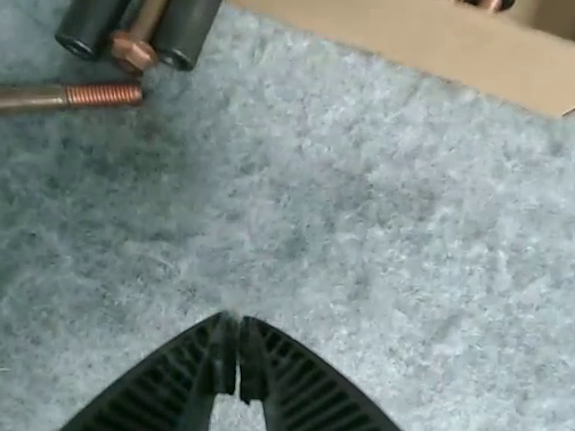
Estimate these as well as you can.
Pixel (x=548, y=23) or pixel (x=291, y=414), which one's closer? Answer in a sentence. I'd say pixel (x=291, y=414).
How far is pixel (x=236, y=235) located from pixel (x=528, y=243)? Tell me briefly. approx 11.7 cm
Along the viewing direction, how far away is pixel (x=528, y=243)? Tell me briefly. 20.9 cm or so.
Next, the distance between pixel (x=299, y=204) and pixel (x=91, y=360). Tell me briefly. Around 9.6 cm, point to point.
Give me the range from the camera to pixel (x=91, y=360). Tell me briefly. Approximately 18.1 cm.
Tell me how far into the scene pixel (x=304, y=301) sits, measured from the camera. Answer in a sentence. It's about 19.4 cm away.
